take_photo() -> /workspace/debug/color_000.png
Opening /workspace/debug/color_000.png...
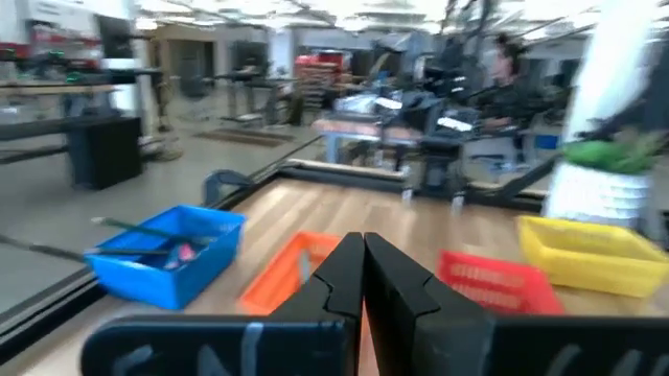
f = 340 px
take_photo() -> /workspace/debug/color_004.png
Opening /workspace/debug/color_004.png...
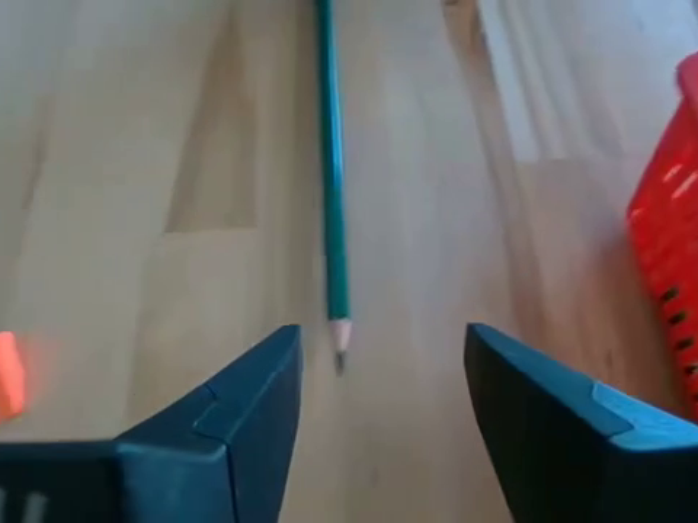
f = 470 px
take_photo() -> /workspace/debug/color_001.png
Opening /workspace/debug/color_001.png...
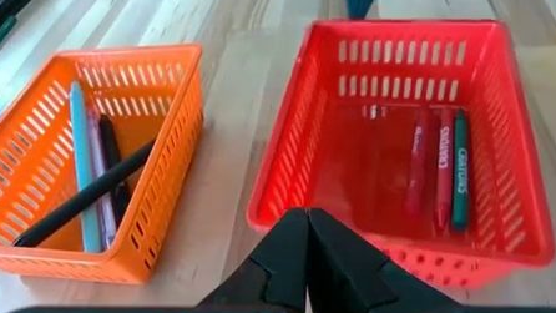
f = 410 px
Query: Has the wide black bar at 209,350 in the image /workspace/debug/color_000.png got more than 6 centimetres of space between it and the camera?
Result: No
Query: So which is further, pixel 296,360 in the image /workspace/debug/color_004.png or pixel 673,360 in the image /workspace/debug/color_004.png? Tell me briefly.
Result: Farther: pixel 673,360 in the image /workspace/debug/color_004.png
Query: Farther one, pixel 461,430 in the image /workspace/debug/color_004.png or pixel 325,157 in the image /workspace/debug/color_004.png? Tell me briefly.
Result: That would be pixel 325,157 in the image /workspace/debug/color_004.png.
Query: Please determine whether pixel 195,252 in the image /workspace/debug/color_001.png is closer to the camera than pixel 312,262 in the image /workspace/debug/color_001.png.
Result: No
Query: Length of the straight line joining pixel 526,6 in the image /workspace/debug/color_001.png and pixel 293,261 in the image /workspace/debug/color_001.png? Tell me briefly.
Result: My estimate is 35 centimetres.
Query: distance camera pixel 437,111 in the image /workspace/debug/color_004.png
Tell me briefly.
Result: It's about 18 centimetres away.
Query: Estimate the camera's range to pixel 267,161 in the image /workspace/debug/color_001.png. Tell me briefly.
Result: 18 centimetres from the camera.
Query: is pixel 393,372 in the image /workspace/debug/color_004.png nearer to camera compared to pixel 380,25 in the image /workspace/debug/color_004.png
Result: Yes
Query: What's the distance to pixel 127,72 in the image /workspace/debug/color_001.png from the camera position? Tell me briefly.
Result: Roughly 28 centimetres from the viewpoint.
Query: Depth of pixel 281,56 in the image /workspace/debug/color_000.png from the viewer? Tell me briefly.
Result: I'd estimate 447 centimetres.
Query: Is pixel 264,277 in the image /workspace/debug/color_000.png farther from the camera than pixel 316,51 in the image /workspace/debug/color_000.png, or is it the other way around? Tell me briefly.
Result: Looks like pixel 316,51 in the image /workspace/debug/color_000.png.
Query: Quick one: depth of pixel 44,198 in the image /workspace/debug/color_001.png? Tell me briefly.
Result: About 26 centimetres from the camera.
